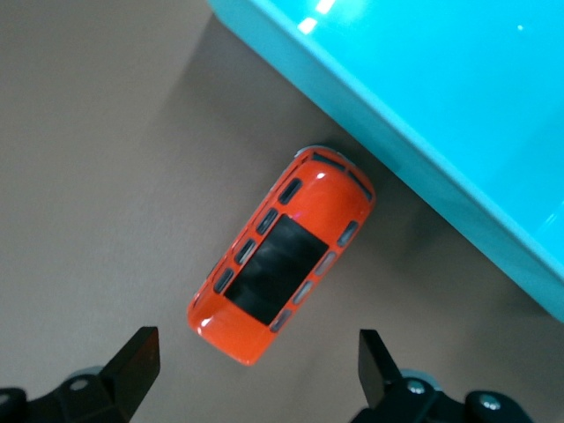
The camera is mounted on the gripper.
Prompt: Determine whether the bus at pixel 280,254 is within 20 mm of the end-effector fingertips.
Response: no

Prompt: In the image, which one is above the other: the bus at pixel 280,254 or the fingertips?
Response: the bus at pixel 280,254

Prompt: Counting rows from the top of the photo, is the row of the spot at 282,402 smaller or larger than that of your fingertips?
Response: larger

